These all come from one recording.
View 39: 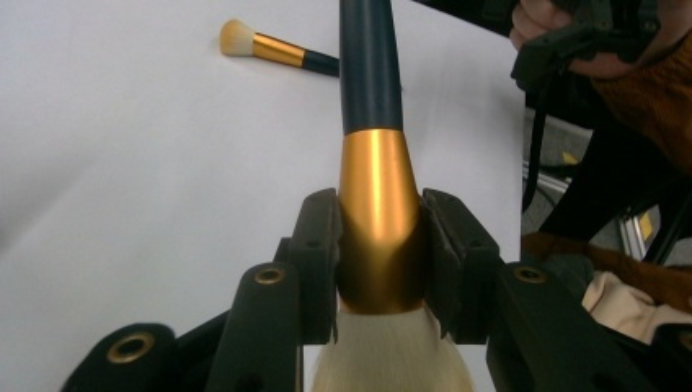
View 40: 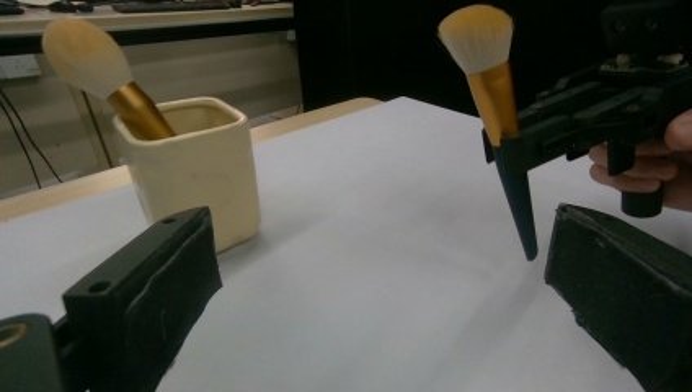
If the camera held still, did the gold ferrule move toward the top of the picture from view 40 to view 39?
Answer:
no
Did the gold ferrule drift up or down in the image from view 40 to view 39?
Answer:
down
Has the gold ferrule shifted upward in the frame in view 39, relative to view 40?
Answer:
no
